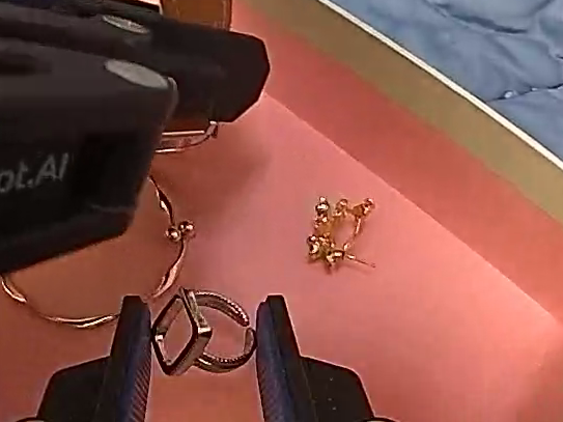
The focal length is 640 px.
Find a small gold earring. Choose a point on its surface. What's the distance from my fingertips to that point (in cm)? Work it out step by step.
Where the fingertips would meet: pixel (205, 324), depth ≈ 12.9 cm
Small gold earring: pixel (337, 233), depth ≈ 16.1 cm
Forward = object depth − fingertip depth = 16.1 − 12.9 = 3.2 cm
Right of the fingertips ≈ 3.4 cm
Down from the fingertips ≈ -1.5 cm
Straight-line distance = √(forward² + right² + down²) = √(3.2² + 3.4² + (-1.5)²) = 4.9 cm
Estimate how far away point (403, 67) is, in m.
0.141
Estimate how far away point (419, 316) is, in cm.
15.3
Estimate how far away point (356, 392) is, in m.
0.090
